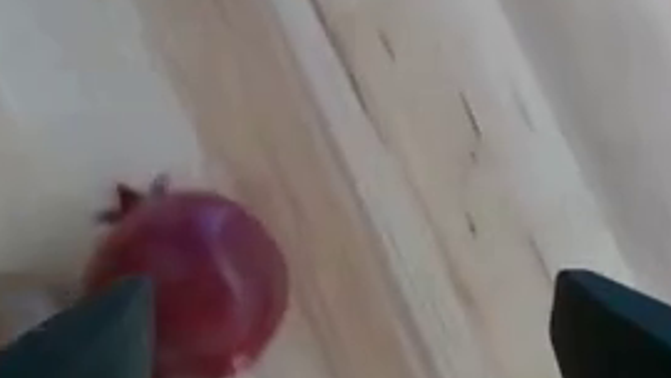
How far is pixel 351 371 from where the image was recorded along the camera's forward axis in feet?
0.736

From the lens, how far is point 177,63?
0.220m

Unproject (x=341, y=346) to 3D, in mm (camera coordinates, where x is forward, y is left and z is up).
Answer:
(224, -1, -43)

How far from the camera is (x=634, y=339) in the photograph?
88mm

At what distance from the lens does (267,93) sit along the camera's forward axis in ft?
0.724

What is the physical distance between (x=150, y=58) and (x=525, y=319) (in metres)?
0.125

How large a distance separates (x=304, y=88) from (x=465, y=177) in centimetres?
5.0

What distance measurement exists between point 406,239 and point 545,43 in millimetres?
66

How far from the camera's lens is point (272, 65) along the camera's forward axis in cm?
22.0

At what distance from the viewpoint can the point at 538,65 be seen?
224mm

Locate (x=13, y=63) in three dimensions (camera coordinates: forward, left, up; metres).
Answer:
(0.218, 0.089, 0.035)

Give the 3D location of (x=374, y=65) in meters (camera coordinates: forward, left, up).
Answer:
(0.222, -0.010, 0.034)

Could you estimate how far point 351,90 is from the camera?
0.222 meters

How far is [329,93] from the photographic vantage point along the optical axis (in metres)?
0.221

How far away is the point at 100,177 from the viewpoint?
0.722 ft

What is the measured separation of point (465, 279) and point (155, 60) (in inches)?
4.10

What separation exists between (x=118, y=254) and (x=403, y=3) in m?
0.102

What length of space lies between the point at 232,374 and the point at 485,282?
7.5 centimetres
